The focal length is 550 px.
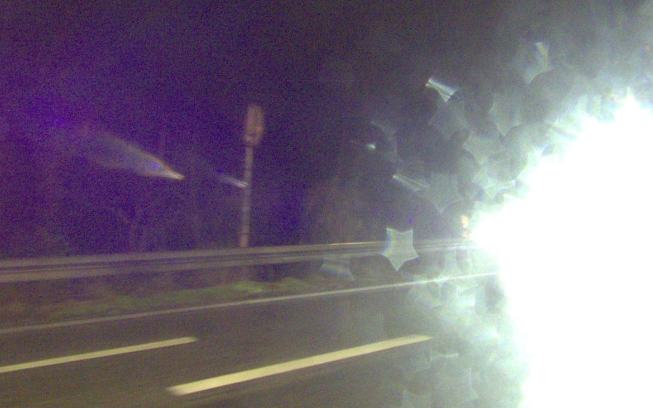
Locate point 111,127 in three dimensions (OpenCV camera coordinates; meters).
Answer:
(-5.08, -1.74, 13.21)

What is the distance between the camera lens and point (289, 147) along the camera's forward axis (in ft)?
67.0

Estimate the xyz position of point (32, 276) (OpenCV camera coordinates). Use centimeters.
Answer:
(-388, 92, 741)

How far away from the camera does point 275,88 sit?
21167 millimetres

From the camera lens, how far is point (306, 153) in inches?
814

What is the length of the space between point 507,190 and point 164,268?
57.5 ft

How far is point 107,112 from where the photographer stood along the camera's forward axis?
16219 mm

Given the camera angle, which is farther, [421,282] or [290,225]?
[290,225]

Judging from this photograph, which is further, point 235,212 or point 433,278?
point 235,212

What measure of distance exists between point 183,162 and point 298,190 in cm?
658

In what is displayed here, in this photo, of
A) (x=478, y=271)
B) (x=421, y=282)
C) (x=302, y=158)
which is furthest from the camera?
(x=302, y=158)

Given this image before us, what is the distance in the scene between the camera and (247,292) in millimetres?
8990

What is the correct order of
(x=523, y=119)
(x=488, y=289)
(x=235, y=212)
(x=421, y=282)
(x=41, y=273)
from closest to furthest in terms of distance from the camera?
1. (x=41, y=273)
2. (x=488, y=289)
3. (x=421, y=282)
4. (x=235, y=212)
5. (x=523, y=119)

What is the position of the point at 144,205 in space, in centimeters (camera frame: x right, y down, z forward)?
(-440, 2, 1357)

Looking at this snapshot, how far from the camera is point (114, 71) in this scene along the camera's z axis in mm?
13884

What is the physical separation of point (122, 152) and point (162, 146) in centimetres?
108

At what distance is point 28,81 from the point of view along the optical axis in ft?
57.9

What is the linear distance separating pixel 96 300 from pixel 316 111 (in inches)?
525

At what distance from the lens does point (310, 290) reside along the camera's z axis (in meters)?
9.71

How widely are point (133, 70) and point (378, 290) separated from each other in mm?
7281

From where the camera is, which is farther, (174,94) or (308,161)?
(308,161)

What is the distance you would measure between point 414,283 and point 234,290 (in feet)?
12.8

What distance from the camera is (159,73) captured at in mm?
12976
